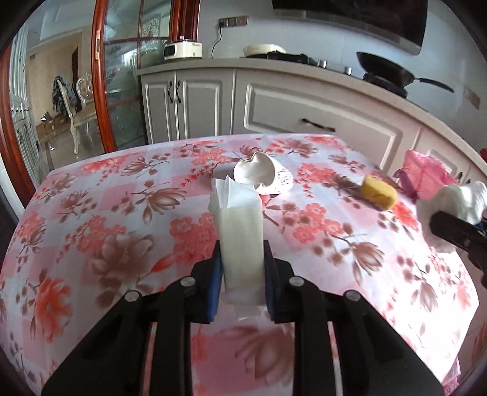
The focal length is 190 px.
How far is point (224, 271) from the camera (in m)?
0.11
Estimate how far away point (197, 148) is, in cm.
34.8
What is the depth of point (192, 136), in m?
0.97
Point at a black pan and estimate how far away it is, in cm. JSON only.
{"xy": [373, 68], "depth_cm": 49.0}
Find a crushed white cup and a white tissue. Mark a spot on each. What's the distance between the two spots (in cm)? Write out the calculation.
Crushed white cup: at (262, 172), depth ≈ 21.9 cm
White tissue: at (236, 205), depth ≈ 11.8 cm
Offset across the image ≈ 4.5 cm
Depth offset = 21.9 - 11.8 = 10.1 cm
Total distance = √(offset across the image² + depth offset²) = √(4.5² + 10.1²) = 11.1 cm
